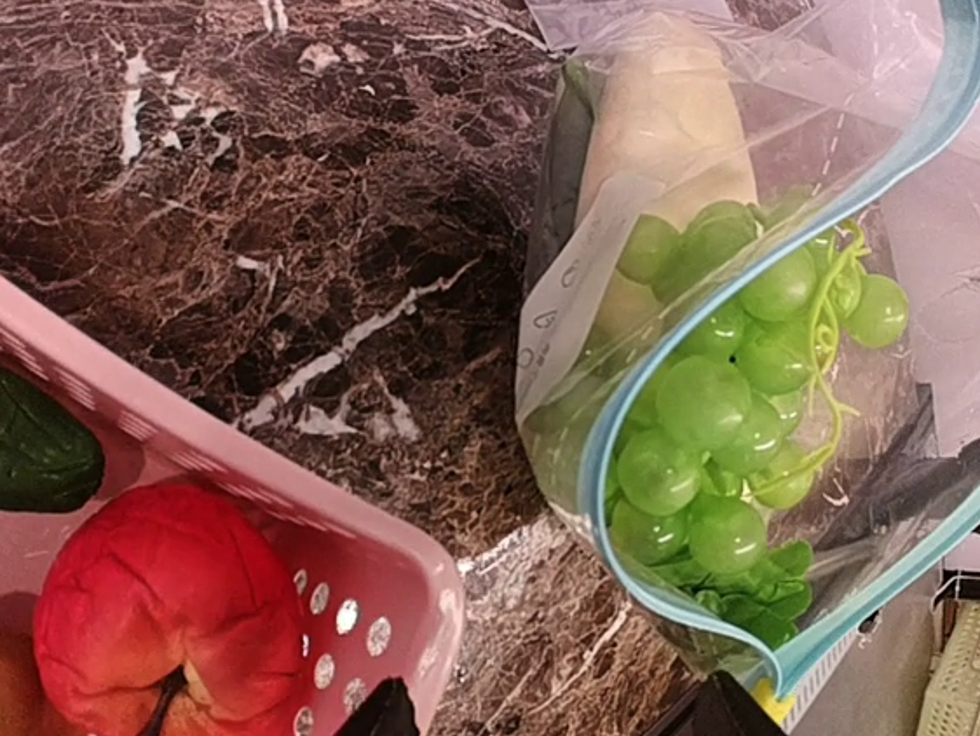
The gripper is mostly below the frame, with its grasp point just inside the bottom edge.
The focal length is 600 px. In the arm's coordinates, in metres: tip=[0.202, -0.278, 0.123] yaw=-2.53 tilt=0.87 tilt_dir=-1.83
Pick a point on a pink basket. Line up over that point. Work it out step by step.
Pink basket: at (377, 585)
Spot straight below the gripper: (467, 664)
Gap right in the picture ≈ -0.009 m
Gap up in the picture ≈ 0.015 m
Picture right, in the arm's axes = (cos(yaw), sin(yaw)) = (cos(-2.53), sin(-2.53)) = (-0.819, -0.574)
Picture up, in the arm's axes = (-sin(yaw), cos(yaw)) = (0.574, -0.819)
Move = gap right × picture right + gap up × picture up = -0.009 × (-0.819, -0.574) + 0.015 × (0.574, -0.819) = (0.016, -0.007) m
Target = tip + move = (0.202, -0.278) + (0.016, -0.007) = (0.218, -0.285) m
Distance to move = √(0.016² + (-0.007)²) = 0.017 m
Lined up before the move (within 0.02 m)? 0.017 < 0.02, so yes
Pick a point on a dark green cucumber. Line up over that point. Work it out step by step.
Dark green cucumber: at (53, 459)
Spot straight below the gripper: (467, 664)
Gap right in the picture ≈ -0.080 m
Gap up in the picture ≈ 0.041 m
Picture right, in the arm's axes = (cos(yaw), sin(yaw)) = (cos(-2.53), sin(-2.53)) = (-0.819, -0.574)
Picture up, in the arm's axes = (-sin(yaw), cos(yaw)) = (0.574, -0.819)
Move = gap right × picture right + gap up × picture up = -0.080 × (-0.819, -0.574) + 0.041 × (0.574, -0.819) = (0.089, 0.012) m
Target = tip + move = (0.202, -0.278) + (0.089, 0.012) = (0.291, -0.266) m
Distance to move = √(0.089² + 0.012²) = 0.090 m
Lined up before the move (within 0.02 m)? 0.090 ≥ 0.02, so no
